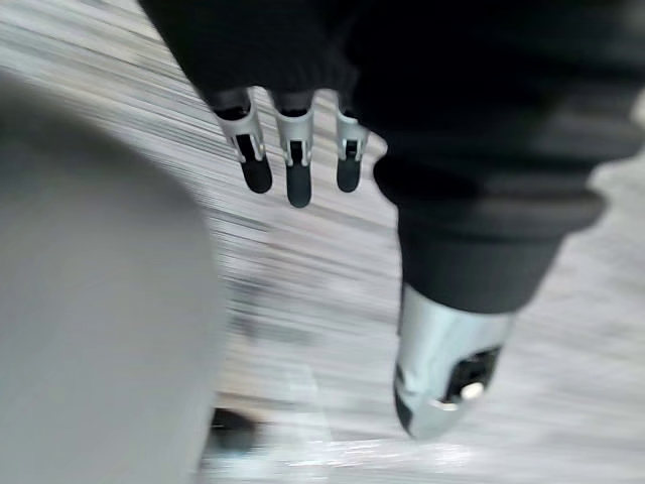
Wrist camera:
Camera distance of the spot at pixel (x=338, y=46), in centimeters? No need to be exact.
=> 6 cm
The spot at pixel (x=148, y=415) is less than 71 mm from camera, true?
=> no
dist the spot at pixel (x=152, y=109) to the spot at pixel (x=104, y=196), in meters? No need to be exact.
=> 0.48 m
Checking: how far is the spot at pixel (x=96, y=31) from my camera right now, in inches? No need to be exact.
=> 20 in
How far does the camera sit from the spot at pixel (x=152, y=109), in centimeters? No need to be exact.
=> 51 cm
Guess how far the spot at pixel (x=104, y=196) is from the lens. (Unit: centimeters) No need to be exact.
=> 14 cm
